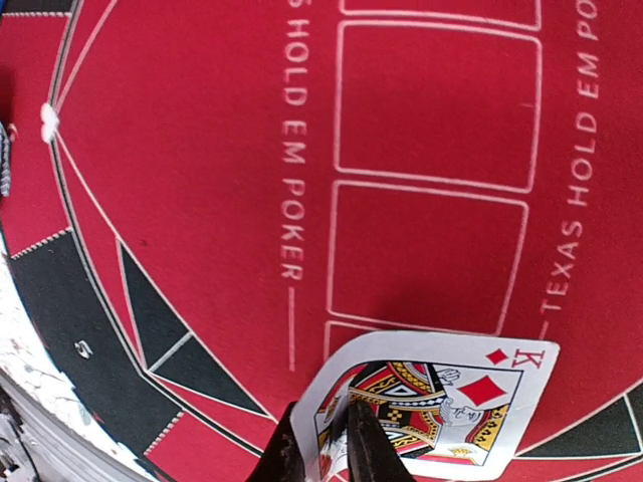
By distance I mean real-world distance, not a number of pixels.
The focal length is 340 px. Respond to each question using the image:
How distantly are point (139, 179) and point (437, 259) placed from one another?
0.09 metres

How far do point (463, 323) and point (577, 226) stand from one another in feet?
0.12

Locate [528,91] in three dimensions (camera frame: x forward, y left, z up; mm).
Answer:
(60, -44, 32)

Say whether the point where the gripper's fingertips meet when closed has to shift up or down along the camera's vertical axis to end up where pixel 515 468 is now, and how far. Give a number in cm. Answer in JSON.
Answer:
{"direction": "down", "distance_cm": 2.7}

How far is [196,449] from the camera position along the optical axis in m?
0.13

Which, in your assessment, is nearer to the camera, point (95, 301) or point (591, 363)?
point (591, 363)

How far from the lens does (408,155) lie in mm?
72

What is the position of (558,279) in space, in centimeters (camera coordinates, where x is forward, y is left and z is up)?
(6.9, -5.7, -1.0)

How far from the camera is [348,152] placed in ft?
0.25

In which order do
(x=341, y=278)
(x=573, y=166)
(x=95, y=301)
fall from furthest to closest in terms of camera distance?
1. (x=95, y=301)
2. (x=341, y=278)
3. (x=573, y=166)

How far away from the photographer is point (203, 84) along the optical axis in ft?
0.27

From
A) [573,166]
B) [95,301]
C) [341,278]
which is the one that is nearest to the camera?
[573,166]

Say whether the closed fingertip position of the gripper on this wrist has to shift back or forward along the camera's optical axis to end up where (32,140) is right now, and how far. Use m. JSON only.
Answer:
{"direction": "forward", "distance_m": 0.018}

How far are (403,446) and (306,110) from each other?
0.10 m

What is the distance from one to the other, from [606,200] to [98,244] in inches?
6.27

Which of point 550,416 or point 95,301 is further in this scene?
point 95,301

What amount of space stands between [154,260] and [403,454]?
10.4 centimetres

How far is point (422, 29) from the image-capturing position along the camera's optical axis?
0.06 metres

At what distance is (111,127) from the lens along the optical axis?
9.4 cm

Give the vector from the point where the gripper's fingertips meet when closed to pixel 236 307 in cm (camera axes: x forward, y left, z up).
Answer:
(0.4, 2.7, 3.2)

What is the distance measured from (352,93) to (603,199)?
0.06 m

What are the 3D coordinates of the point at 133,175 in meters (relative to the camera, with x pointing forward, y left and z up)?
(0.096, 0.060, 0.020)

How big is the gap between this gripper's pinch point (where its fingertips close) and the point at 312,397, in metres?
0.01

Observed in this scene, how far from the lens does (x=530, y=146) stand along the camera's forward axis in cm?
6.3

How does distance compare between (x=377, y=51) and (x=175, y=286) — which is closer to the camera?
(x=377, y=51)

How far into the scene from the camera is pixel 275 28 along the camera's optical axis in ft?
0.24

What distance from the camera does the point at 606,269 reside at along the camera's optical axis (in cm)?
6.4
